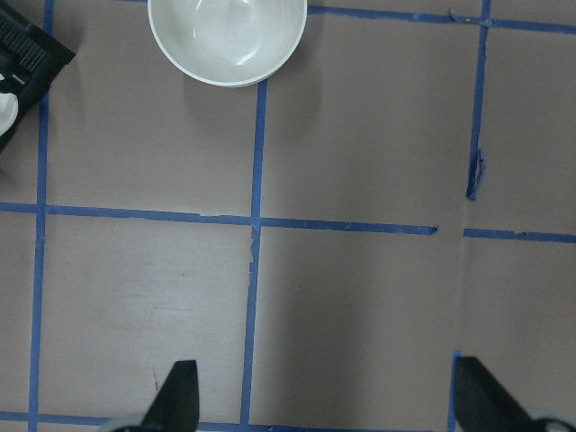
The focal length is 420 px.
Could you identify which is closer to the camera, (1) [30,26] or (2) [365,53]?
(1) [30,26]

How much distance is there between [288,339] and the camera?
1.569ft

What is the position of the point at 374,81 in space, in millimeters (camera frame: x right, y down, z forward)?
(95, -153, 468)

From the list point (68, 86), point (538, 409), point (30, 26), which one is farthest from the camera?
point (538, 409)

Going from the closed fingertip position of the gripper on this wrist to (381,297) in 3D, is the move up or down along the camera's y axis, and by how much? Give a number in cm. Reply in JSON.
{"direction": "down", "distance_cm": 3.4}

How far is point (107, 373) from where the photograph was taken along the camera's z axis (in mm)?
474

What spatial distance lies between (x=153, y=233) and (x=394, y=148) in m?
0.288

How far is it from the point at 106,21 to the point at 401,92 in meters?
0.336

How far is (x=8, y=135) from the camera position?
0.447m

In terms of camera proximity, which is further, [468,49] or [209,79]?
[468,49]

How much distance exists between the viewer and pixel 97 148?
0.463 metres

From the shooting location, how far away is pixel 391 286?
0.478 metres

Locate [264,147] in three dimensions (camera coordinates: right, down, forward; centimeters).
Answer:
(-2.9, -7.9, 46.8)

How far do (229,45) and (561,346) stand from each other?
1.681 feet

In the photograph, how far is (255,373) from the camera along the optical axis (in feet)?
1.571

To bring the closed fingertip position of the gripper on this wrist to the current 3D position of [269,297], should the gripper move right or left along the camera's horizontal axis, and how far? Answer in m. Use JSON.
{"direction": "left", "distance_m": 0.036}

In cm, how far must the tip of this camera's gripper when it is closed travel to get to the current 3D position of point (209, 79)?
31.7

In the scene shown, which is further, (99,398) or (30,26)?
(99,398)

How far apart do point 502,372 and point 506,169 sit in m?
0.236

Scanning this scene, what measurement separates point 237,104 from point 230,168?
71mm

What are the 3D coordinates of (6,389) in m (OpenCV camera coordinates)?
(-0.322, 0.195, 0.471)

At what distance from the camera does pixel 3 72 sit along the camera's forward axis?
43.0cm

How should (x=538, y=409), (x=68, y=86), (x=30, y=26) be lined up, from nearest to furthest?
(x=30, y=26) → (x=68, y=86) → (x=538, y=409)

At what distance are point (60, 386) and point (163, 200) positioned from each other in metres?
0.243

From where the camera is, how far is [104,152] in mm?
464

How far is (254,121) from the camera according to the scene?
46.7 centimetres

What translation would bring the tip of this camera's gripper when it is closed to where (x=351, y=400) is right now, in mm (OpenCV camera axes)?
(58, 155, 323)
